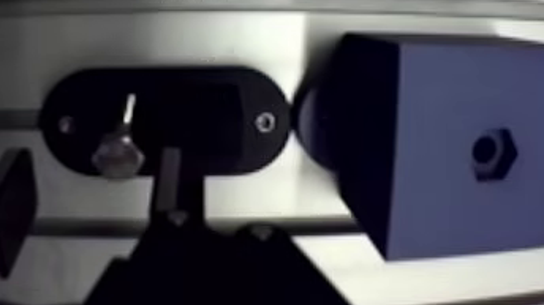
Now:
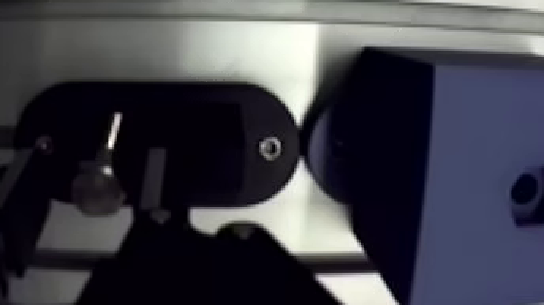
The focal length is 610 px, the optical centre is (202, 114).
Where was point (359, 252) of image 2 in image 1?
[346, 213]
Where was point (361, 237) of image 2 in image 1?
[347, 200]
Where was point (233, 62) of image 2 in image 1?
[230, 48]
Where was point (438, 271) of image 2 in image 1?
[411, 221]
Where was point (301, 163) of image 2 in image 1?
[292, 135]
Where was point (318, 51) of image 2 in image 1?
[305, 37]
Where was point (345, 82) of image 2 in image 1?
[329, 64]
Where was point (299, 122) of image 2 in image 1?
[290, 99]
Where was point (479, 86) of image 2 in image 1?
[440, 62]
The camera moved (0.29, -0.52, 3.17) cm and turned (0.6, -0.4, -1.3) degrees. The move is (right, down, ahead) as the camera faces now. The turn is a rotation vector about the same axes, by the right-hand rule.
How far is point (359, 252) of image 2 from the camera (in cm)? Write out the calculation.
Match in image 1: (346, 213)
Lens distortion: too large to triangulate
Depth by eye ≈ 23.5 cm
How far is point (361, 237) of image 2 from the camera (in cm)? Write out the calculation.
Match in image 1: (347, 200)
Lens distortion: too large to triangulate
Depth by eye ≈ 21.3 cm
